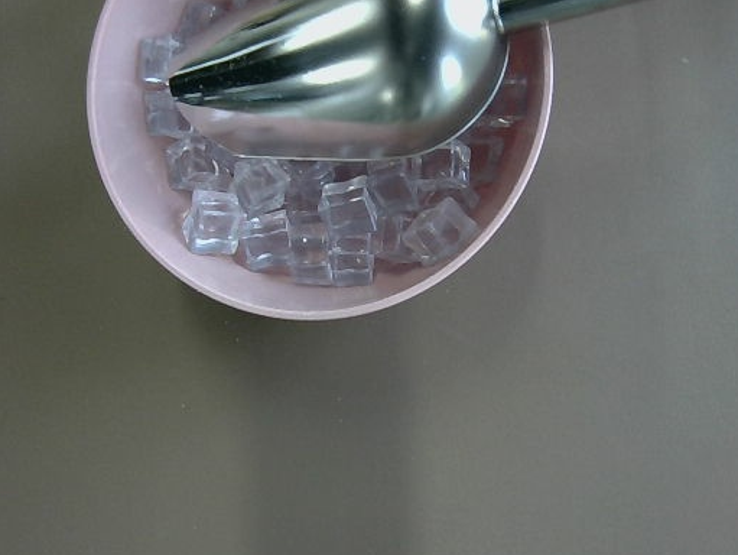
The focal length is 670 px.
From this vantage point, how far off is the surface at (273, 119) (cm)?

Approx. 29.7 cm.

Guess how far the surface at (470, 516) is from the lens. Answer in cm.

Approx. 35.8 cm.

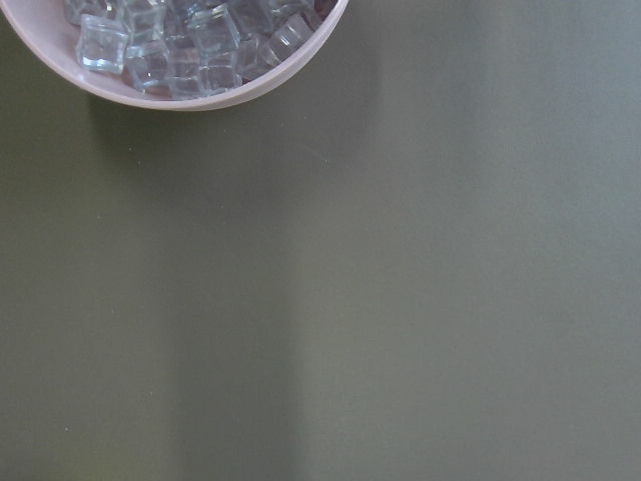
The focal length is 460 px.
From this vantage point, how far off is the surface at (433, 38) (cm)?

Approx. 31.1 cm.

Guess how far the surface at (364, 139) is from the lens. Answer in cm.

Approx. 31.7 cm.

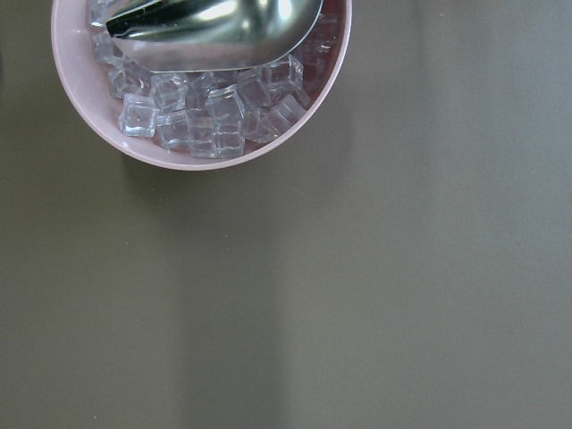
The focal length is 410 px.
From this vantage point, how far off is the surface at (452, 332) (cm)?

Approx. 34.1 cm.

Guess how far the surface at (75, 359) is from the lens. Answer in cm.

Approx. 37.1 cm.

